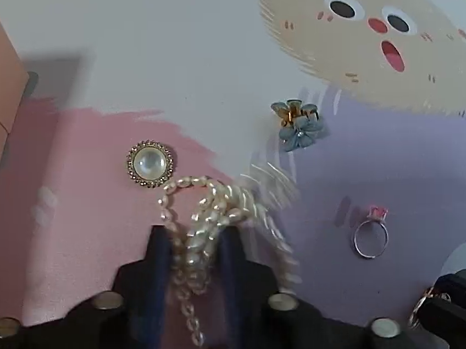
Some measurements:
Query: After the wrist spins the camera half a turn around its viewing axis, where would the round pearl brooch be relative to the pink stone: right or left?
Result: Right.
Query: In a list sorted by increasing x-coordinate, would an object exactly at the image centre come before or after the pink stone?
Result: Before.
Query: Which is horizontally closer to the image's left edge, the round pearl brooch or the blue flower hair clip?
Result: The round pearl brooch.
Query: If the photo were rotated 90 degrees clockwise, which would be further right: the blue flower hair clip or the pink stone?
Result: The blue flower hair clip.
